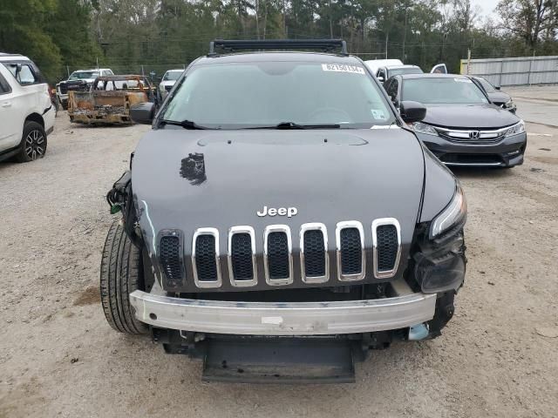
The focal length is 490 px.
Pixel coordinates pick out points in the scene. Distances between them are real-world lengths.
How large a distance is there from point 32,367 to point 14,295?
111 cm

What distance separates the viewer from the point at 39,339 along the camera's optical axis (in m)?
3.21

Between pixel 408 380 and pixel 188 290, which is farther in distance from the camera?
pixel 408 380

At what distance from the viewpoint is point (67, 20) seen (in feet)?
108

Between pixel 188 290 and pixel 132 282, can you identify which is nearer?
pixel 188 290

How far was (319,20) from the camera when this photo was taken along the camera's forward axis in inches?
2415

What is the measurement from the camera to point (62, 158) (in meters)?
9.66

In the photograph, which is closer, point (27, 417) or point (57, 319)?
point (27, 417)

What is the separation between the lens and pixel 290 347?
2.41 meters

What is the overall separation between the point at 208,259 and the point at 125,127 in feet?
44.5

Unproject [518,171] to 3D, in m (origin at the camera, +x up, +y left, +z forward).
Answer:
(0.59, -3.82, 7.76)

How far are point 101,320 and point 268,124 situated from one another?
1.80 metres

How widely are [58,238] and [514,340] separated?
425cm

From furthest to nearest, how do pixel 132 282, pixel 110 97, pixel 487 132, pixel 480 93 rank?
pixel 110 97, pixel 480 93, pixel 487 132, pixel 132 282

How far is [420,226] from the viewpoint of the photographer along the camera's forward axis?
2.33 m

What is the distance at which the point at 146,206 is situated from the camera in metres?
2.38

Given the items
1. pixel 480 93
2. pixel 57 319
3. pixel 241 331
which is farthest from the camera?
pixel 480 93

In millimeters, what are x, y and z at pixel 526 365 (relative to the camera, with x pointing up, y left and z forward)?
(-923, -1457, 2863)

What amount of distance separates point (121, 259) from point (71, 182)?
5325 millimetres

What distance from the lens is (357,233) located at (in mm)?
2207

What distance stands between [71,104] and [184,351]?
13.7 metres

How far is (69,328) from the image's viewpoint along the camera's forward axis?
10.9 feet

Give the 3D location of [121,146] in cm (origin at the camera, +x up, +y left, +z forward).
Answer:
(139, 351, 1084)
